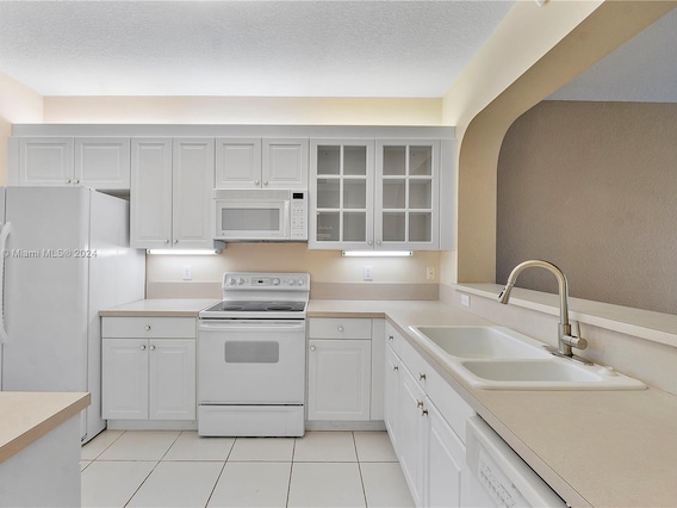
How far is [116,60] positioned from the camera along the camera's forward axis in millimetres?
2309

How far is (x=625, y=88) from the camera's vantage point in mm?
2650

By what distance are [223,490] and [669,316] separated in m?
2.16

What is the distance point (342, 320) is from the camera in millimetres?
2392

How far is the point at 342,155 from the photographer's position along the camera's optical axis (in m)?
2.69

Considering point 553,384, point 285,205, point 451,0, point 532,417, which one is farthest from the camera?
point 285,205

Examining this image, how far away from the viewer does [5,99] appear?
2.51 m

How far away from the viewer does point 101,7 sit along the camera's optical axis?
183 cm

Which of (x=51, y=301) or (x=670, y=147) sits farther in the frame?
(x=670, y=147)

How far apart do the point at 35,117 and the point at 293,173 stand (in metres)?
2.27

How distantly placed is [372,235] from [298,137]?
0.96 meters

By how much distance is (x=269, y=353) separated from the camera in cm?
233

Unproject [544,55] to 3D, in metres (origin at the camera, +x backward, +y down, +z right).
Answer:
(-1.64, -0.94, 0.97)

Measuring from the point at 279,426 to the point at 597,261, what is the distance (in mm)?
2712

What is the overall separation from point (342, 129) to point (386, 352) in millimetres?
1714

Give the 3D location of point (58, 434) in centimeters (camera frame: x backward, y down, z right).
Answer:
(-79, 44, -68)

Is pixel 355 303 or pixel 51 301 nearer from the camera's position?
pixel 51 301

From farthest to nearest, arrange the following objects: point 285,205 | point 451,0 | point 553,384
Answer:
point 285,205 → point 451,0 → point 553,384

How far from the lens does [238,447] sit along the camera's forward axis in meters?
2.21

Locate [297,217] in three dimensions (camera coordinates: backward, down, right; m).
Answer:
(-2.58, -0.28, -0.32)

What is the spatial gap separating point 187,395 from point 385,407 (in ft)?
4.53

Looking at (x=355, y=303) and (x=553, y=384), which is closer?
(x=553, y=384)

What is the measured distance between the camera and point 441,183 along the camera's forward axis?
2675 millimetres
